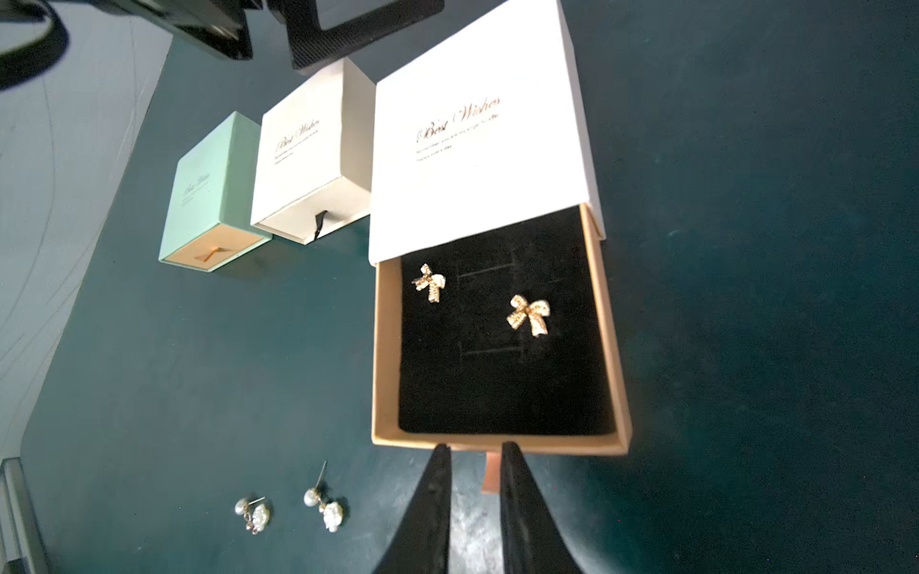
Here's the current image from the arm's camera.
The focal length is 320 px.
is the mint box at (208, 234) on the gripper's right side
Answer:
No.
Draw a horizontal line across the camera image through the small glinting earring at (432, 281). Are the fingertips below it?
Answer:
Yes.
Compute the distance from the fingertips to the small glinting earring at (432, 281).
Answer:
0.072m.
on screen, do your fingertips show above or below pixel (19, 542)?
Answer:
Above.
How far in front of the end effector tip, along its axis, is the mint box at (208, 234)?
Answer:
0.163m.
